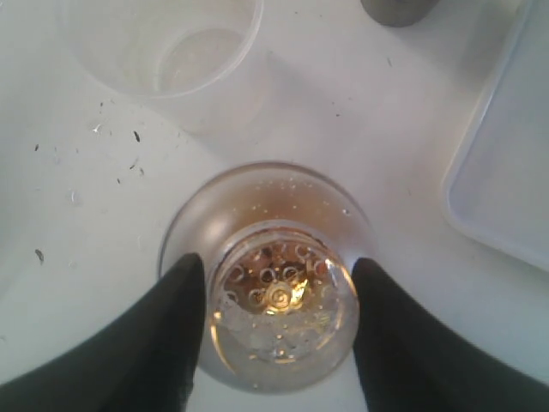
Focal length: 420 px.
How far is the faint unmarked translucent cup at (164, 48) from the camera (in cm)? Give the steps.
True size ≈ 12.8 cm
Opposite edges: (70, 48), (249, 48)
Size in pixels = 249 − 70 = 179 px
Distance from the camera = focal length × true size ÷ size in pixels = 420 × 12.8 ÷ 179 = 30.0 cm
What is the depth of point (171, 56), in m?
0.328
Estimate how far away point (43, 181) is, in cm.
32.5
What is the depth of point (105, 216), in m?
0.321
